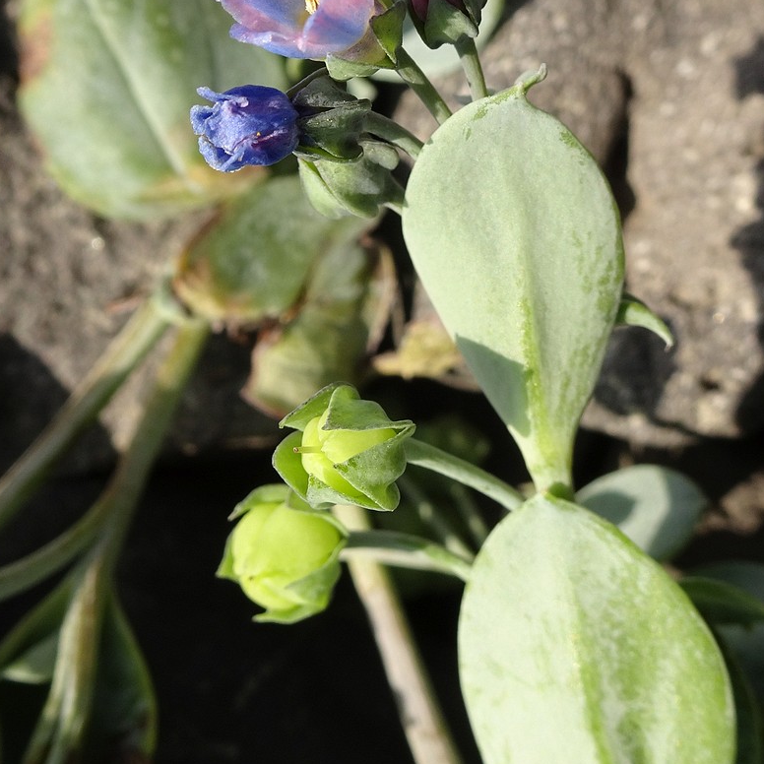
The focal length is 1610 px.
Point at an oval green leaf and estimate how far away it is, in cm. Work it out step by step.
Position in the image: (520, 264)
Endpoints: (488, 97), (562, 480)
Apparent size = √((562 - 488)² + (480 - 97)²) = 390 px
Physical size ≈ 2.9 cm
Distance = focal length × physical size / apparent size = 1610 × 2.9 / 390 = 12.0 cm
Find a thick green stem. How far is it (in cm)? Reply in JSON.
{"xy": [33, 459], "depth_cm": 15.6}
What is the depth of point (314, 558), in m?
0.122
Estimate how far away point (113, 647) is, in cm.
15.0
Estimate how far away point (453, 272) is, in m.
0.121
